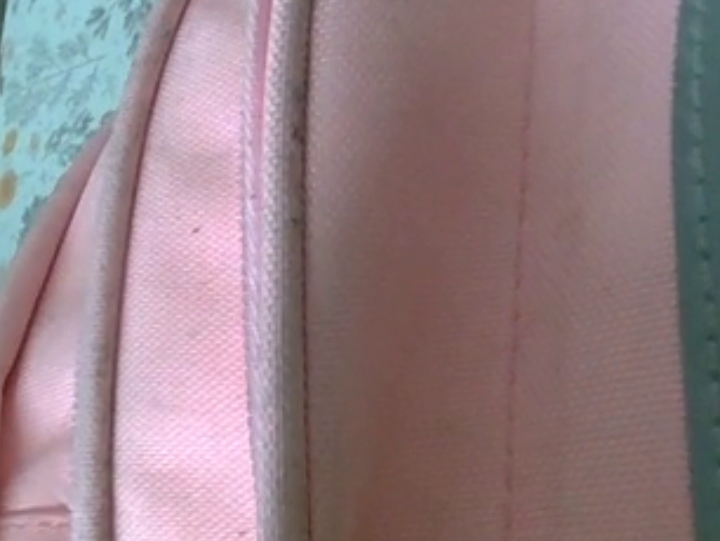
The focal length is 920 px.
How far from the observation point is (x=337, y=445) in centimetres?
9.1

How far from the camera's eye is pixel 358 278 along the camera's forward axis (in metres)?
0.097

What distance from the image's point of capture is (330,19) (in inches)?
3.86

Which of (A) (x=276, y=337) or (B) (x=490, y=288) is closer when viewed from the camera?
(A) (x=276, y=337)

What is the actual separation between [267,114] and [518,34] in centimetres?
4.1

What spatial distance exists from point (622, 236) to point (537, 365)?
0.018 metres

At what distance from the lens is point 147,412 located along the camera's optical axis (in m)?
0.111

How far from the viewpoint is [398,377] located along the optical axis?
10.2 cm

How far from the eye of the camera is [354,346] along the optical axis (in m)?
0.096

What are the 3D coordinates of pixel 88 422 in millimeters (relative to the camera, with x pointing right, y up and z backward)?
(-34, -19, -111)

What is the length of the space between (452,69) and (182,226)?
0.038 meters

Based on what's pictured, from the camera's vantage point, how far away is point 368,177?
0.099 metres

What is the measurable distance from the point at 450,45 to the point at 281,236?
3.6 cm

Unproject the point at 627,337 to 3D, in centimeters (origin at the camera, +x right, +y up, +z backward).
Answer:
(3.0, -0.8, -10.7)

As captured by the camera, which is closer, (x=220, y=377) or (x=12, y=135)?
(x=220, y=377)

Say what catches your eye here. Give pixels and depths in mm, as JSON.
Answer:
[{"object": "bag", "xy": [471, 210], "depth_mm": 112}]

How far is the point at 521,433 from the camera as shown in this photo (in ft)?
0.362
